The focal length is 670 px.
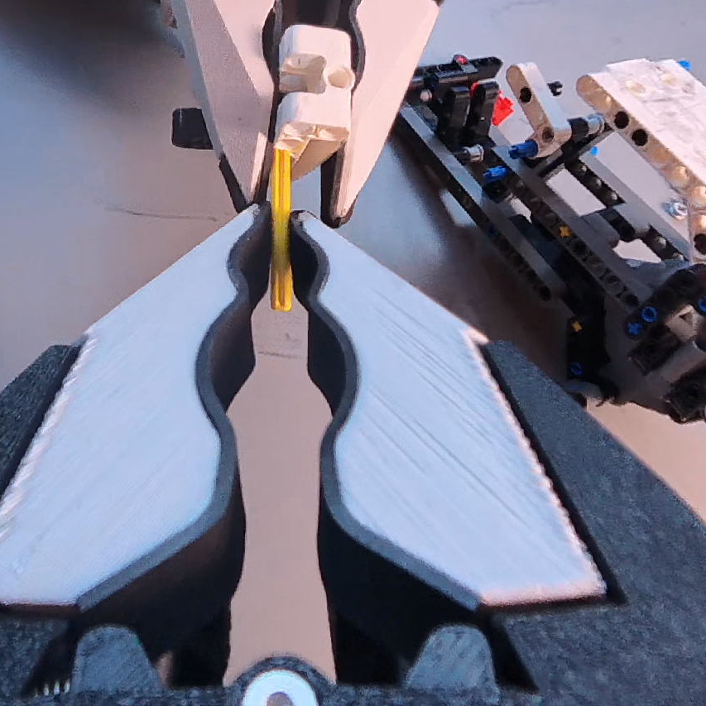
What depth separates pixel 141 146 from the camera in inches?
9.48

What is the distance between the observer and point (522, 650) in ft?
0.21

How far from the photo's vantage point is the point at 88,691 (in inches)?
2.14

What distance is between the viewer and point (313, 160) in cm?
15.2

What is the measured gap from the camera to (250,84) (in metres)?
0.14
